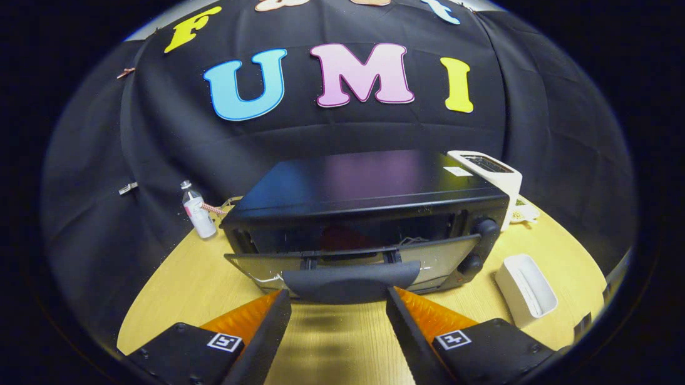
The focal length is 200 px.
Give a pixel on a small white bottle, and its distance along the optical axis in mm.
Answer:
[197,212], 434 mm

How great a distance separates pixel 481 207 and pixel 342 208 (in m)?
0.14

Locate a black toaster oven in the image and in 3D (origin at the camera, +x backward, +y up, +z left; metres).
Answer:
[367,195], at (-0.209, -0.003, -0.026)

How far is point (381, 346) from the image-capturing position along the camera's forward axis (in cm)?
18.1

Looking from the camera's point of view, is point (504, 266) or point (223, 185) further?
point (223, 185)

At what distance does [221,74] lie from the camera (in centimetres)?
55.8

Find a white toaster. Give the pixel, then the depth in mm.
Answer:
(486, 169), 351 mm

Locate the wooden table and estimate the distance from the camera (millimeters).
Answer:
(180,288), 273 millimeters

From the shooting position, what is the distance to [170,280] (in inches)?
11.55

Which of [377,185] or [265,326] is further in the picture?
[377,185]

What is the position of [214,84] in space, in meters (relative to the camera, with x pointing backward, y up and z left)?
(-0.570, 0.496, 0.484)

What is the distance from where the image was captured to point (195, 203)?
42.9 centimetres

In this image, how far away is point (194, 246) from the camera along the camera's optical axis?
42.3 cm

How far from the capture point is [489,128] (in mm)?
779

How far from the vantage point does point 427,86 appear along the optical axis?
0.69m

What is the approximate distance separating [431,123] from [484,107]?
14.39 inches

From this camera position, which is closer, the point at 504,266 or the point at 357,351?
the point at 357,351

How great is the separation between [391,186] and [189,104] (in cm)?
85.8

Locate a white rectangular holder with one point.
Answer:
(527,287)

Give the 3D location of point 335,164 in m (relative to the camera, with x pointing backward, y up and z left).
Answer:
(-0.332, 0.052, 0.012)

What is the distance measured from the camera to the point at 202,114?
0.61 metres

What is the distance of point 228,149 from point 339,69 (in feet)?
1.77

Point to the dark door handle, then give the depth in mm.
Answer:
(349, 281), 144 mm
